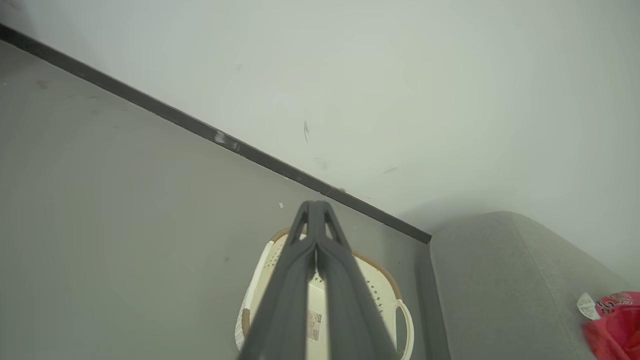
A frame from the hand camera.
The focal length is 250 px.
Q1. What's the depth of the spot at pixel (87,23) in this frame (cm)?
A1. Around 51.9 centimeters.

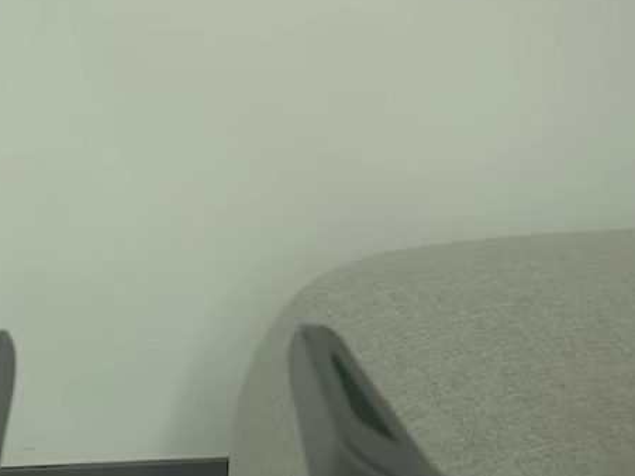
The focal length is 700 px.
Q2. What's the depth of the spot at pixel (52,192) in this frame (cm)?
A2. Around 47.4 centimeters.

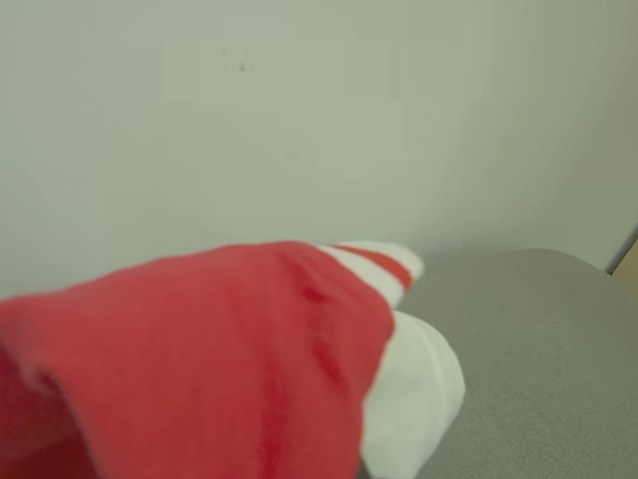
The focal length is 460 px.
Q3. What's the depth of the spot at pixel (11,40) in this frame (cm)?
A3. Around 33.0 centimeters.

